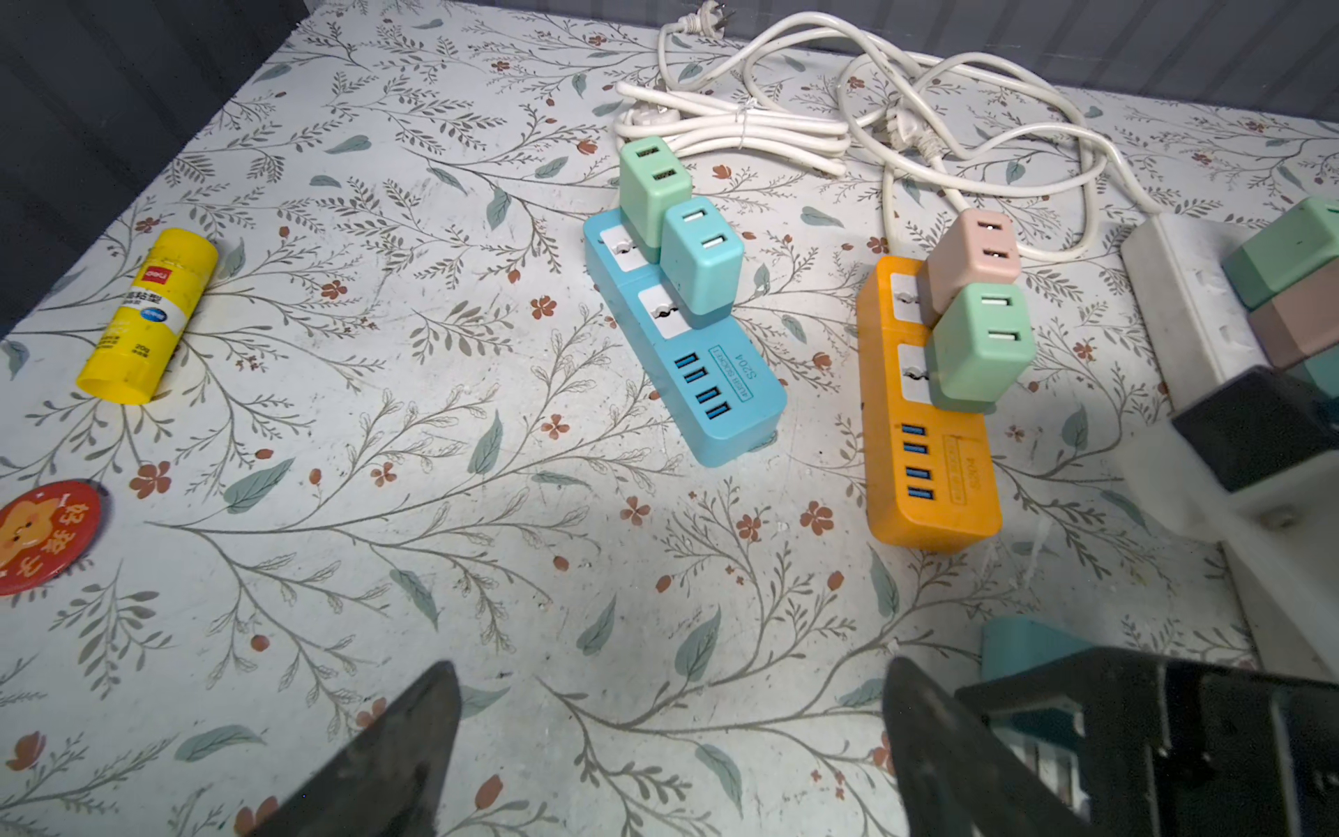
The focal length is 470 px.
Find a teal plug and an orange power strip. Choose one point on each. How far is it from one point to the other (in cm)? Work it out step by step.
Teal plug: at (699, 239), depth ≈ 22.0 cm
Orange power strip: at (932, 507), depth ≈ 21.6 cm
Difference across the image ≈ 15.8 cm
Depth difference = 22.0 − 21.6 = 0.4 cm
Distance = √(difference across the image² + depth difference²) = √(15.8² + 0.4²) = 15.8 cm
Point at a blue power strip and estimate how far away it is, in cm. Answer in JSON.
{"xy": [722, 393], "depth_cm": 23.7}
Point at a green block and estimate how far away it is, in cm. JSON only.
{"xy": [653, 176], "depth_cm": 23.9}
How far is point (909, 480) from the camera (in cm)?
22.2
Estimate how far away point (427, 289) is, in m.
0.294
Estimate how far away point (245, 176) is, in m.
0.330
